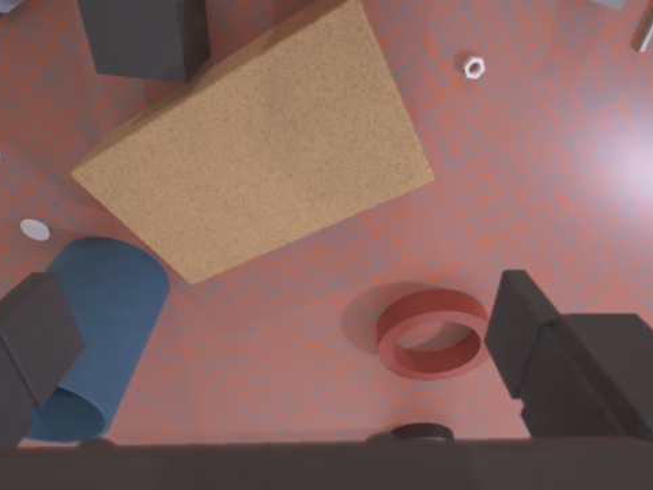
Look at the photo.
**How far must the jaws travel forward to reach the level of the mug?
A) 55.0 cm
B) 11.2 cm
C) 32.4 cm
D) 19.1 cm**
B

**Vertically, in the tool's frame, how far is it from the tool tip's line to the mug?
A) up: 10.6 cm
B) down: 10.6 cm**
B

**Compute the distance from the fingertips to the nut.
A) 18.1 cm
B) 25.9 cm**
A

